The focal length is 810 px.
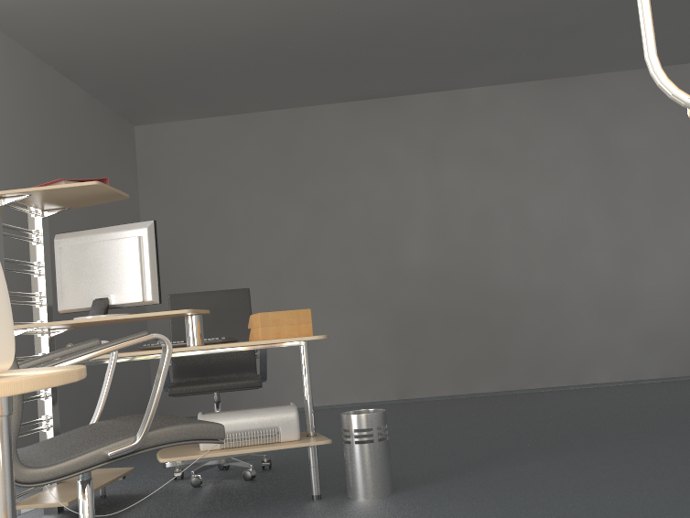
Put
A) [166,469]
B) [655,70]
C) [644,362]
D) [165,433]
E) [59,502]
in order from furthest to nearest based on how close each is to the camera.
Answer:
1. [644,362]
2. [166,469]
3. [59,502]
4. [165,433]
5. [655,70]

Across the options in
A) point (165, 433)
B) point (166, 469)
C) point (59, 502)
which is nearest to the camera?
point (165, 433)

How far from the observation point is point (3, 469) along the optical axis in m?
0.93

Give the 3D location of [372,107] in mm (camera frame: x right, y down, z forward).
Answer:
(277, -1506, 8059)

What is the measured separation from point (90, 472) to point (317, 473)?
165 centimetres

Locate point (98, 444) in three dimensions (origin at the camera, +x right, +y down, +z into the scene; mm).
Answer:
(-605, 455, 1990)

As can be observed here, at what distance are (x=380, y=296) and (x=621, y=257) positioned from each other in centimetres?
232

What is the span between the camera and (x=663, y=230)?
7739 millimetres

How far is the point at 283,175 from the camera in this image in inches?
318

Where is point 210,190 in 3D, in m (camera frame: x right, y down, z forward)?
(-1.35, -0.68, 8.13)

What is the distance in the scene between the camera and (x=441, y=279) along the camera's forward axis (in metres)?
7.87

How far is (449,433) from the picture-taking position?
5.41 meters

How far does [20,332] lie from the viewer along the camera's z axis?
3504mm

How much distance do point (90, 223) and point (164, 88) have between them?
1.36m

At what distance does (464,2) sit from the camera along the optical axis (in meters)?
5.80

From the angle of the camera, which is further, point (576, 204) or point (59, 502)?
point (576, 204)

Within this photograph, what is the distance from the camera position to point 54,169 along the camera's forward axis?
6.21 metres

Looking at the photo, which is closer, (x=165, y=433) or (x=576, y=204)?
(x=165, y=433)

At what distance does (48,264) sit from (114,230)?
565mm

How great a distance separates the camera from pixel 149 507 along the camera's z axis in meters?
3.81

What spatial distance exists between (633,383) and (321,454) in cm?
387

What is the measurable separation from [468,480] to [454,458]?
64cm

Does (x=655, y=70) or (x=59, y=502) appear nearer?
(x=655, y=70)
